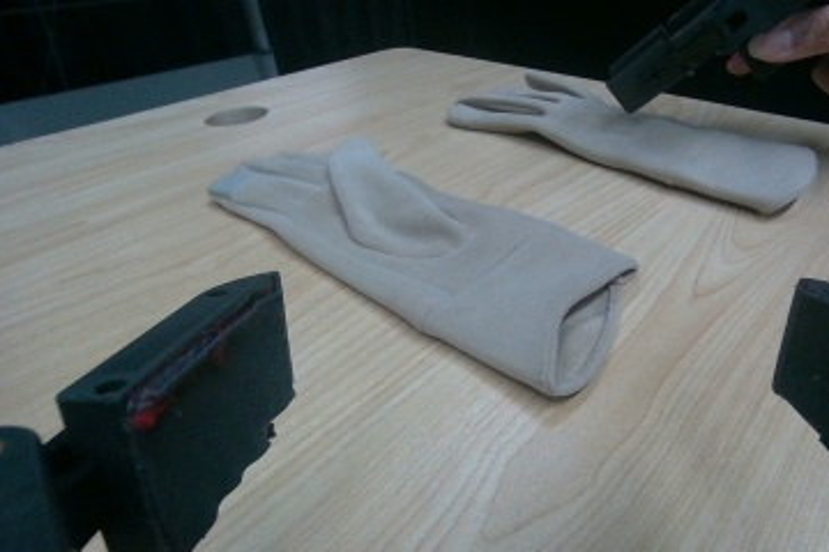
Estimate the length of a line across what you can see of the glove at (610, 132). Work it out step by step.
True size: about 22.3 cm
Endpoints: (478, 97), (805, 186)
Apparent size = sqrt((805 - 478)^2 + (186 - 97)^2) = 339 px
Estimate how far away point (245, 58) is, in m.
1.573
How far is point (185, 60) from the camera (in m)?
1.443
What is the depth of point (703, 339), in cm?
18.4
